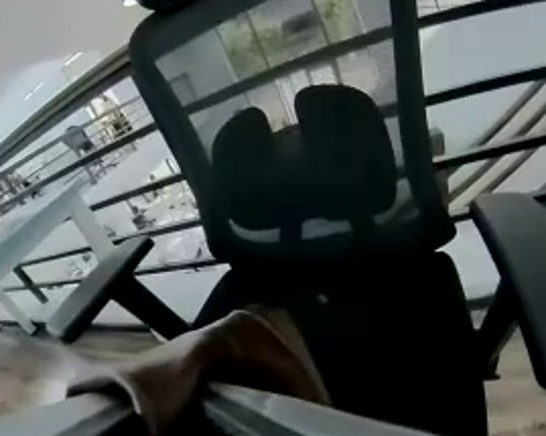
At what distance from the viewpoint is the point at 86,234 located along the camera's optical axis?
840 mm

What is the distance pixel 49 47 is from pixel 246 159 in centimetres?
441.0

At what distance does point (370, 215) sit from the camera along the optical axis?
0.54 m

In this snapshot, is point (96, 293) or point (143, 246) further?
point (143, 246)

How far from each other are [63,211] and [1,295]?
3.977 ft

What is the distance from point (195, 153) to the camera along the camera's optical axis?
586 mm

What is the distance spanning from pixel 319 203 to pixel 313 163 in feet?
0.24

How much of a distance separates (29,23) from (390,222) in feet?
15.08

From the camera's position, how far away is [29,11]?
104.48 inches

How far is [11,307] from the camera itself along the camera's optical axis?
1.34 meters

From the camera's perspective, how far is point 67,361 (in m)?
1.19

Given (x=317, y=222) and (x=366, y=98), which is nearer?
(x=366, y=98)

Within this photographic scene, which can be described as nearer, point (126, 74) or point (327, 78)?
point (327, 78)

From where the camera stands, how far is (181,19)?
48.9 centimetres

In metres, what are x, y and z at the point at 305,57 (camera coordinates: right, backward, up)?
(0.061, -0.473, 0.251)

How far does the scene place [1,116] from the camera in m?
3.75

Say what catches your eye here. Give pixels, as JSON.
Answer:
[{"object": "bag", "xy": [224, 359]}]

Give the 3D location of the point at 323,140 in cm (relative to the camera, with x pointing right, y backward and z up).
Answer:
(8.5, -51.5, 12.5)
